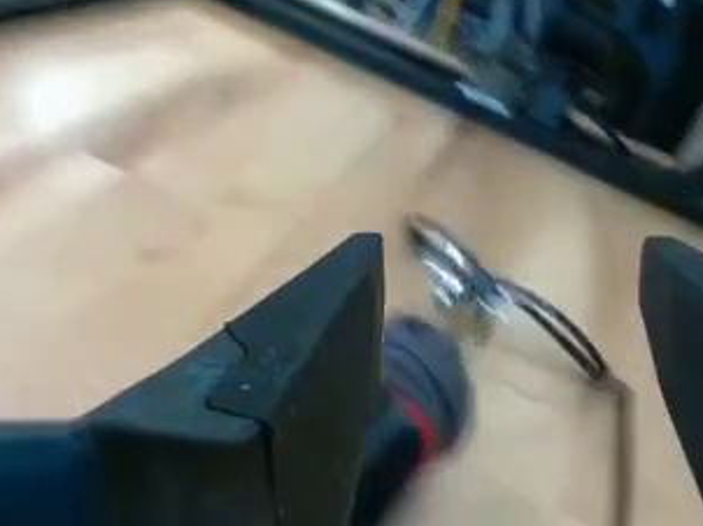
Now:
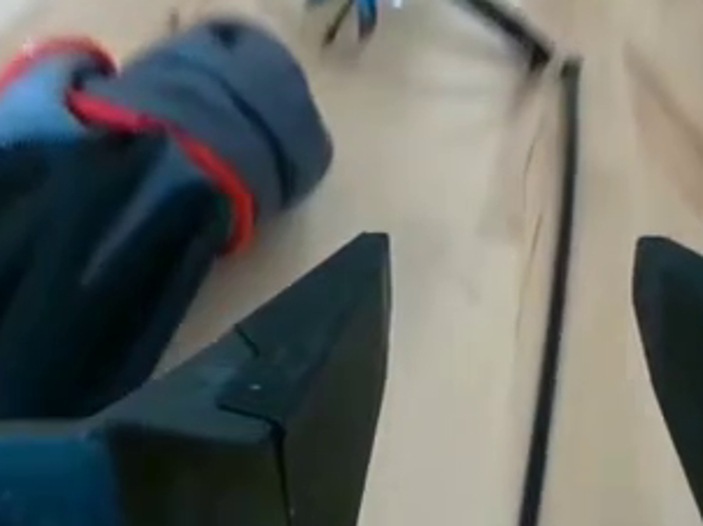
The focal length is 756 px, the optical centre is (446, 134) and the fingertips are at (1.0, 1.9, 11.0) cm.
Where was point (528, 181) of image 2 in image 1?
[594, 477]
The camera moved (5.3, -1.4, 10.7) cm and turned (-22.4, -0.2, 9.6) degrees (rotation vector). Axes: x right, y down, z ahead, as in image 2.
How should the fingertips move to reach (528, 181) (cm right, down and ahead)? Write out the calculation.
In image 1: (594, 477)
Lens distortion: small
With the camera's turn undone = (594, 477) rotated by (22.4, 0.2, -9.6) degrees = (611, 135)
Disparity in x = 611 − 528 = 83 px
Pixels from centre = 611 − 446 = 165 px
Depth = (focal length × move right − pixels from centre × move ahead) ÷ disparity = (756 × 5.3 − 165 × 10.7) ÷ 83 = (4006.8 − 1765.5) ÷ 83 = 2241.3 ÷ 83 = 27.0 cm
Right of the camera = (x − centre x) × depth ÷ focal length = (528 − 446) × 27.0 ÷ 756 = 2.9 cm
Down from the camera = (y − centre y) × depth ÷ focal length = (181 − 134) × 27.0 ÷ 756 = 1.7 cm
From the fingertips = (right, down, depth) − fingertips = (2.9, 1.7, 27.0) − (1.0, 1.9, 11.0) = (1.9, -0.2, 16.0) cm
Would closing now pinch that exact spot? no
